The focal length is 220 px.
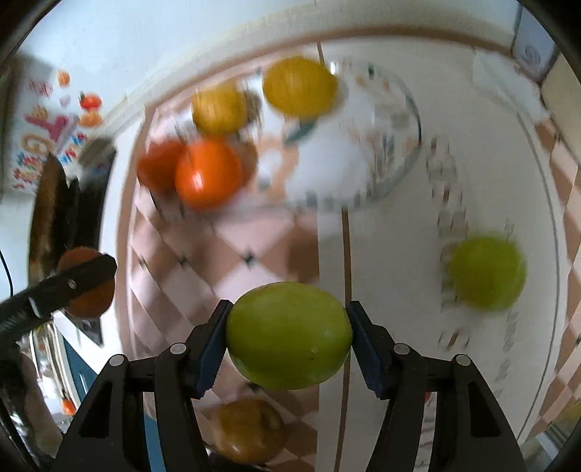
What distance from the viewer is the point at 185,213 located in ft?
0.647

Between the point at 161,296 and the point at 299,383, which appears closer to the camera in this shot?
the point at 299,383

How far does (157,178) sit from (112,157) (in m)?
0.308

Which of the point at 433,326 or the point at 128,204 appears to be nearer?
the point at 433,326

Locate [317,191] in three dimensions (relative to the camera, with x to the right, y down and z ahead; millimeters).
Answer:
(21, -40, 159)

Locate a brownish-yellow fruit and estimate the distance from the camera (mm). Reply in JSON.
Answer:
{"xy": [247, 430], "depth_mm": 123}

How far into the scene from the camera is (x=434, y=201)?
145mm

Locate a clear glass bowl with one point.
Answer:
(399,145)

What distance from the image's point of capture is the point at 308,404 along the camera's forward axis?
0.158 meters

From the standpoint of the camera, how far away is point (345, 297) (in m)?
0.161

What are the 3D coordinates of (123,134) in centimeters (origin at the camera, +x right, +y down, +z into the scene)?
(-34.7, -23.5, 33.2)

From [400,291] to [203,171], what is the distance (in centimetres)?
17.1

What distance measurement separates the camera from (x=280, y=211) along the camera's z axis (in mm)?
187

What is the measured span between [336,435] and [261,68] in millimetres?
413

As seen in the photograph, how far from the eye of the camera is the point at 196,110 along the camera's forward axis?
6.52 inches

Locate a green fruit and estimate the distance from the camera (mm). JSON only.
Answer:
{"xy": [289, 336], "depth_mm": 82}

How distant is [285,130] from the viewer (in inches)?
7.35

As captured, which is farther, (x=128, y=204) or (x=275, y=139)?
(x=128, y=204)

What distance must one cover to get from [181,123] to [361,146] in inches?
8.33

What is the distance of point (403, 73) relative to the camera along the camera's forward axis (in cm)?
15.9

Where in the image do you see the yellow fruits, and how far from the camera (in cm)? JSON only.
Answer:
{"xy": [300, 87], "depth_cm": 13.4}
